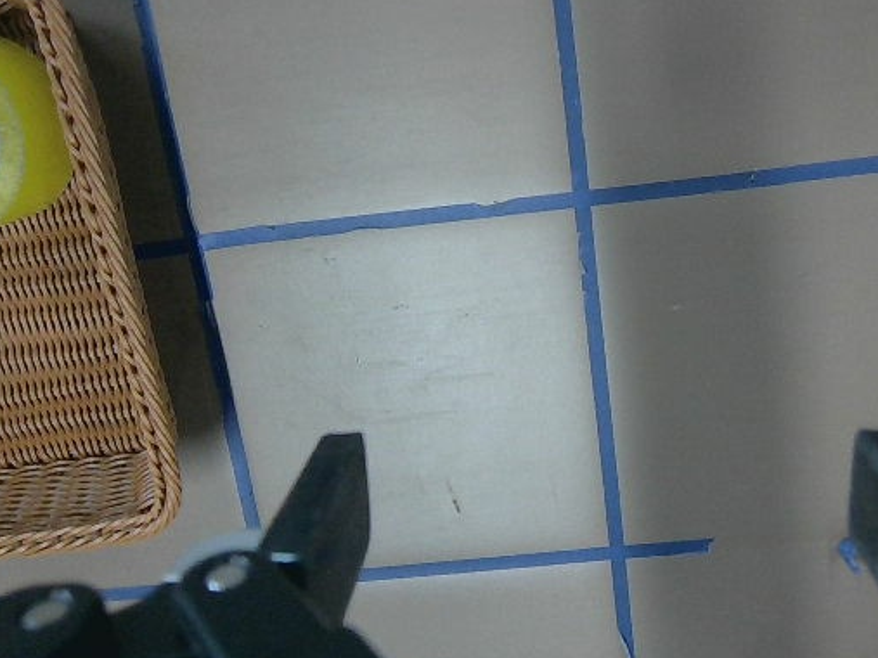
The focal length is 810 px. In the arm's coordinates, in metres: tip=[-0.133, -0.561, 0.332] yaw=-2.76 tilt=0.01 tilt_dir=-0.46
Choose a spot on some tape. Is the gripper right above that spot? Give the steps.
Tape: pixel (33, 170)
Where the gripper would land: (583, 208)
Gap right in the image: about -0.294 m
Gap up in the image: about 0.034 m
Image right, in the arm's axes = (cos(yaw), sin(yaw)) = (cos(-2.76), sin(-2.76)) = (-0.928, -0.372)
Image up, in the arm's axes = (-sin(yaw), cos(yaw)) = (0.372, -0.928)
Move = gap right * image right + gap up * image up = -0.294 * (-0.928, -0.372) + 0.034 * (0.372, -0.928) = (0.285, 0.078) m
New position = tip + move = (-0.133, -0.561) + (0.285, 0.078) = (0.152, -0.483) m
Length of the move = sqrt(0.285^2 + 0.078^2) = 0.295 m
Lined up (within 0.02 m)? 0.295 >= 0.02, so no
